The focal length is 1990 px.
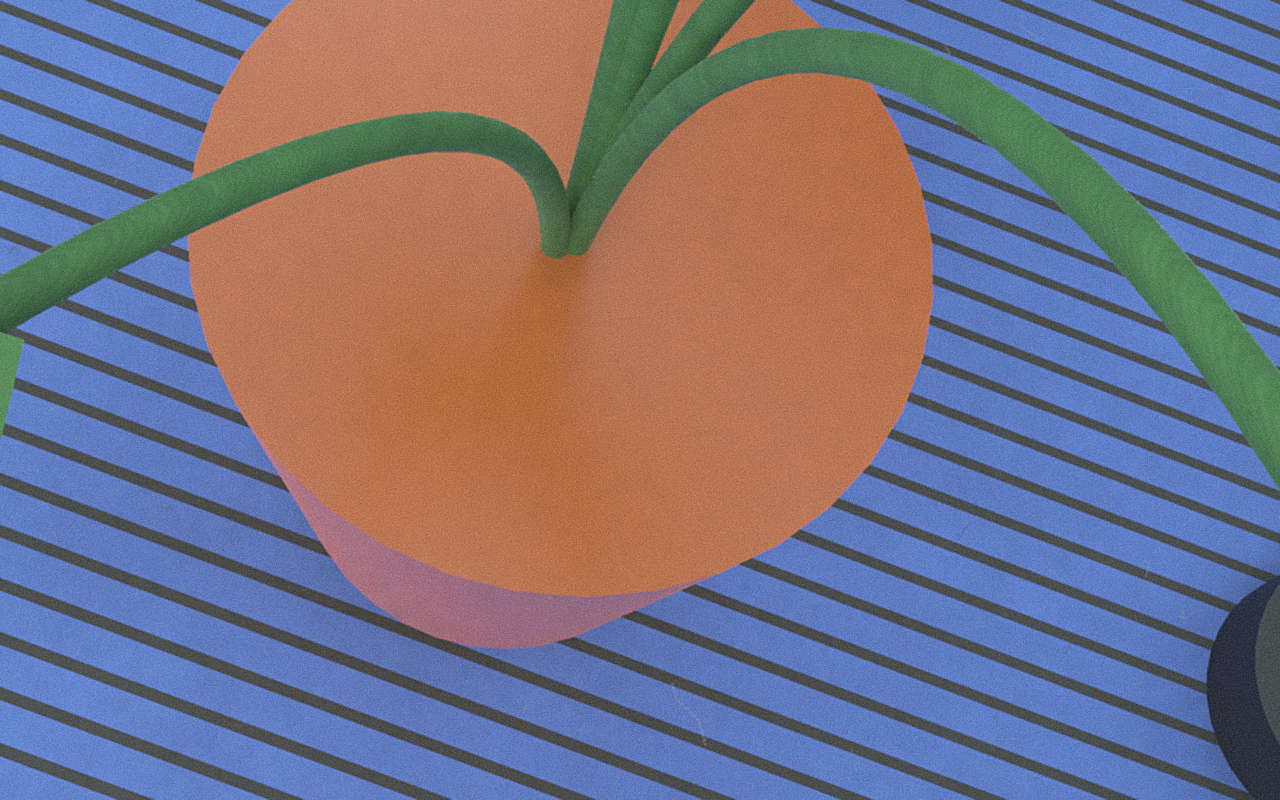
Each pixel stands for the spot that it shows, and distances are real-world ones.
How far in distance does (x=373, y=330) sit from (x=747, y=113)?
2.39 inches

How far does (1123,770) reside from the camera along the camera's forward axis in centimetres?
34.2

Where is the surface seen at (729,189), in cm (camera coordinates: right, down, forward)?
(1.2, -2.8, 26.8)

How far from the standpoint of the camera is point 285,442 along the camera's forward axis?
24.5 centimetres

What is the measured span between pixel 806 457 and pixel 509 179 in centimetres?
5.4

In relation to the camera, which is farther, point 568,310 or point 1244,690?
point 1244,690

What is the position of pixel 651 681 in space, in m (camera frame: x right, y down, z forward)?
(0.002, 0.047, 0.334)

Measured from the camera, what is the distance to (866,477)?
13.92 inches

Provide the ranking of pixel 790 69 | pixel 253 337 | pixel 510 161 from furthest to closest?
pixel 253 337
pixel 510 161
pixel 790 69

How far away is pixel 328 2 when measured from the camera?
26.8 centimetres

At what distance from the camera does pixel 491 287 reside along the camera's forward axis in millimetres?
257

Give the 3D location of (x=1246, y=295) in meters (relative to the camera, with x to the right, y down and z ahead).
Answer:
(0.116, -0.020, 0.380)

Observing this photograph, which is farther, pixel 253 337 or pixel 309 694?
pixel 309 694

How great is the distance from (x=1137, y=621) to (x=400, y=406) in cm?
16.2

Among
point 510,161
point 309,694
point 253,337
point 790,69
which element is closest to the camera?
point 790,69

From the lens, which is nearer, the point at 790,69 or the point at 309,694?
the point at 790,69

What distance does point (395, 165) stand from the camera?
261mm

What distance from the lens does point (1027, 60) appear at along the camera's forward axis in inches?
15.38

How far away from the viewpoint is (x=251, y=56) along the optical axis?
263 millimetres

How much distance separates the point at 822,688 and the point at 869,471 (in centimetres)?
4.1

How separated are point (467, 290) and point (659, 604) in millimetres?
99

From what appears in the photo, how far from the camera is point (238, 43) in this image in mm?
363
